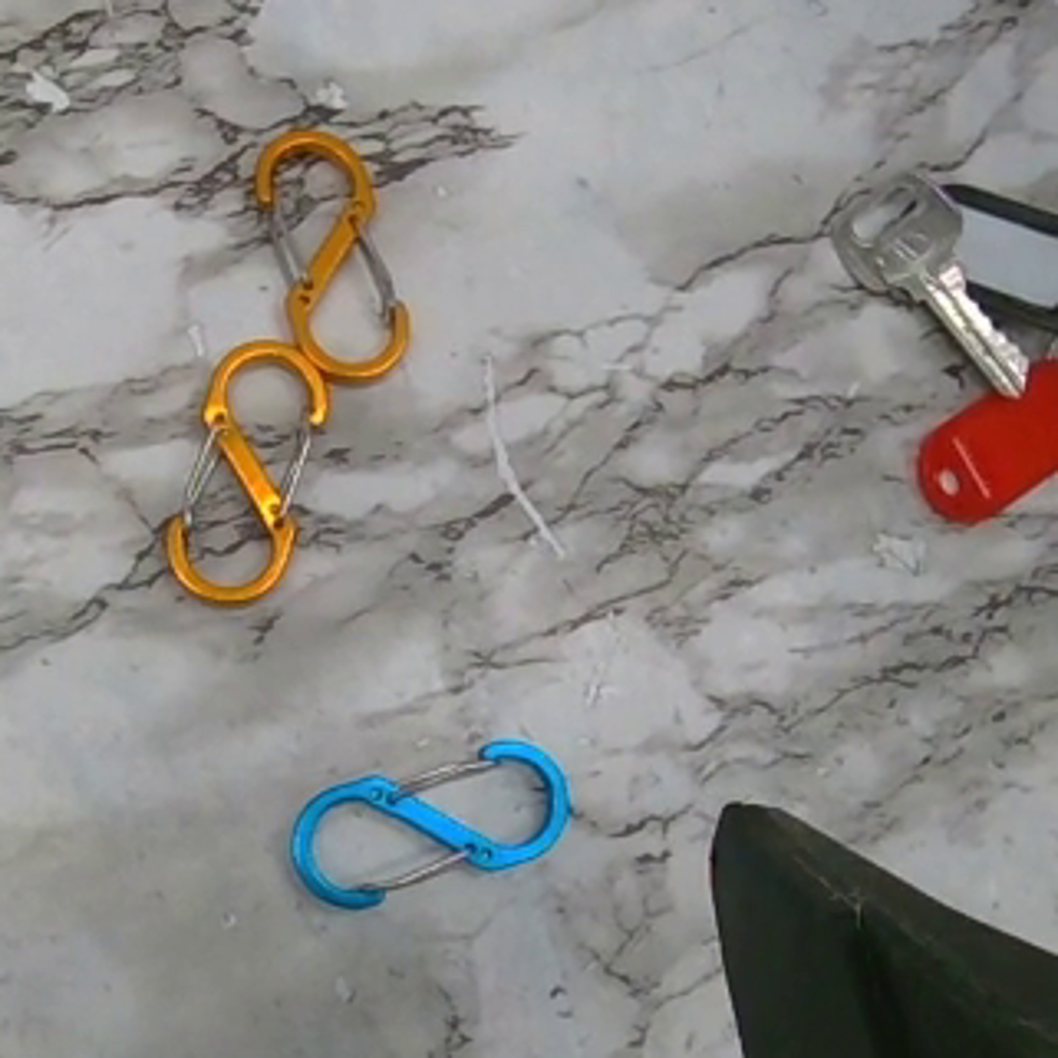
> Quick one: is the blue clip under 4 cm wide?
Yes.
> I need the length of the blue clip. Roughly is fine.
I'd say 5 cm.
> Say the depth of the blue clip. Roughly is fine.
23 cm or so.
